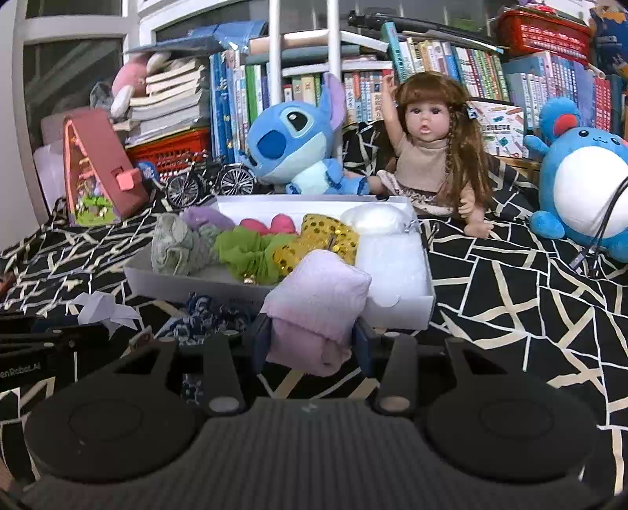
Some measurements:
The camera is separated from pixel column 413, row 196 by 42.4 centimeters.
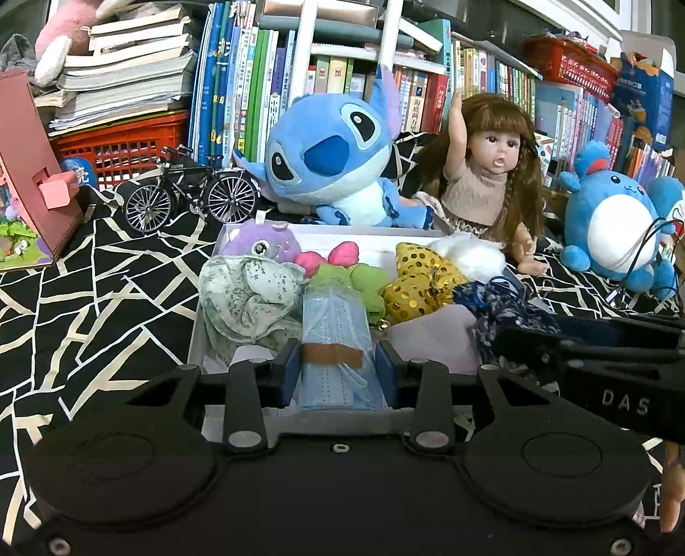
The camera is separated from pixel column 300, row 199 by 35.3 centimeters.
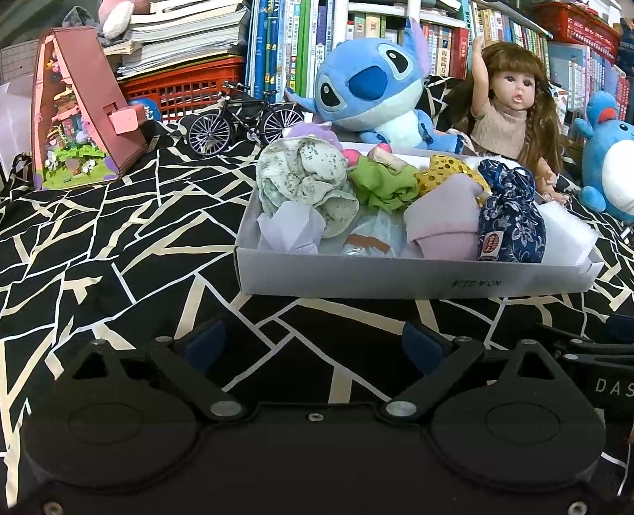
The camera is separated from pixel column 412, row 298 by 18.1 centimeters.
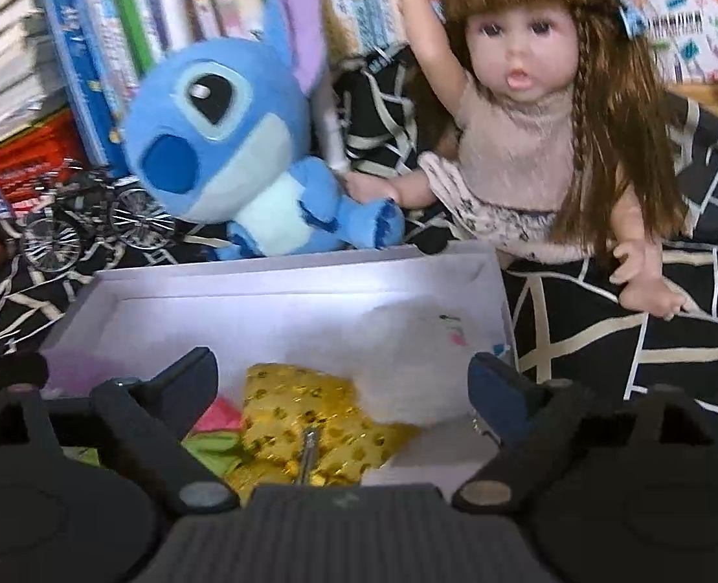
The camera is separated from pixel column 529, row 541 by 5.0 centimeters.
